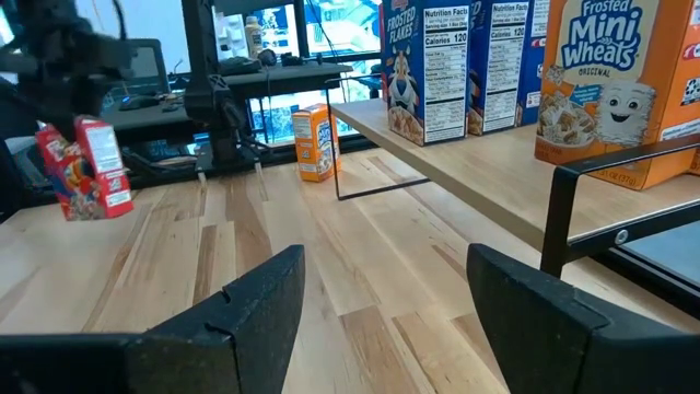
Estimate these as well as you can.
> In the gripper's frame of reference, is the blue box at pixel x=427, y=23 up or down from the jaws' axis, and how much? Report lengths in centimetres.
Move the gripper 8.4 centimeters up.
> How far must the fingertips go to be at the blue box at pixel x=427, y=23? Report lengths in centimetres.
20.5 centimeters in a straight line.
